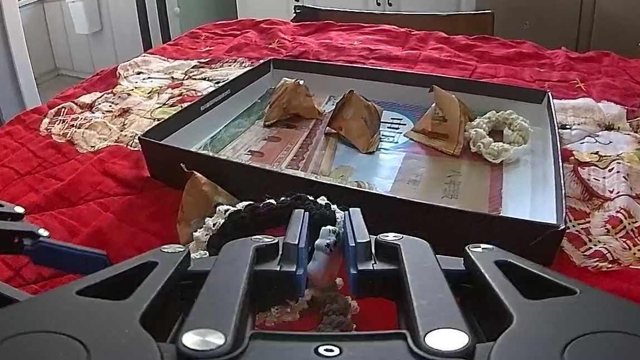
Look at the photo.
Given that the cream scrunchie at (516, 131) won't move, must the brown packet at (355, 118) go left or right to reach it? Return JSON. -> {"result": "right"}
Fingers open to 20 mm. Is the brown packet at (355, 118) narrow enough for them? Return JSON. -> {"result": false}
